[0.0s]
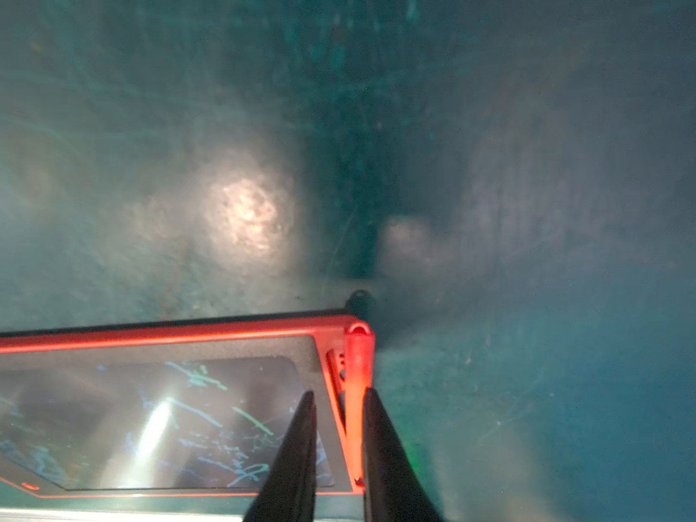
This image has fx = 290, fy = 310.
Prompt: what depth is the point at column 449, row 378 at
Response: 11.7 cm

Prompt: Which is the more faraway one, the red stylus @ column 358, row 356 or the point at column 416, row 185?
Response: the red stylus @ column 358, row 356

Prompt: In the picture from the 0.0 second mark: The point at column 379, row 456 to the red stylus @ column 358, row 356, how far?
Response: 2.7 cm

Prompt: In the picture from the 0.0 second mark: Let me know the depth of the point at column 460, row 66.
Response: 5.5 cm

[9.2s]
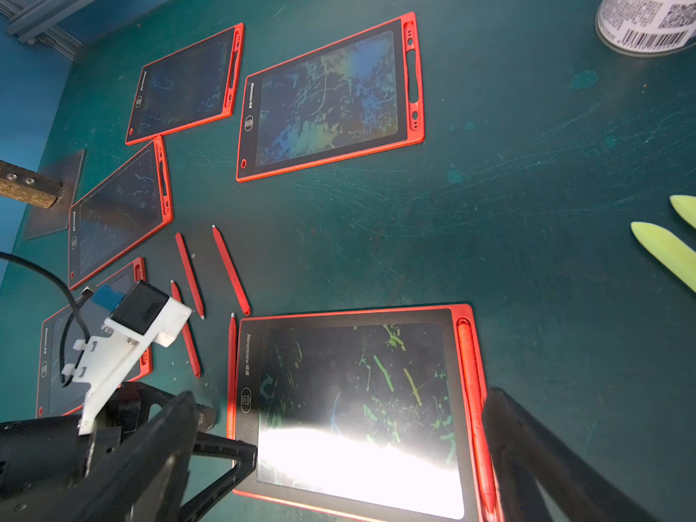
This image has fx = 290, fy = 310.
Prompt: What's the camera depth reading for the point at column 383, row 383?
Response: 25.0 cm

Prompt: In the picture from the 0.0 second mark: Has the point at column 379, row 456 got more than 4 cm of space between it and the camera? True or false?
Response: true

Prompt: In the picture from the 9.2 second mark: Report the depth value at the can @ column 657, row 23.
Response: 20.3 cm

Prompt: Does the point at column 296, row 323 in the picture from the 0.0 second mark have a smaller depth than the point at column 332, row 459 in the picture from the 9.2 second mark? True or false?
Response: true

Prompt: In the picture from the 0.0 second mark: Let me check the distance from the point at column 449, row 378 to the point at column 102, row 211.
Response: 12.4 cm

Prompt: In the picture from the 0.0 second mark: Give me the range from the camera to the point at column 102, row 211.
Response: 7.2 cm

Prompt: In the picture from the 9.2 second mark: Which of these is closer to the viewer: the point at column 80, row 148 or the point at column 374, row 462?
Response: the point at column 374, row 462

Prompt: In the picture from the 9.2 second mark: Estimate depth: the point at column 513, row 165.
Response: 24.5 cm

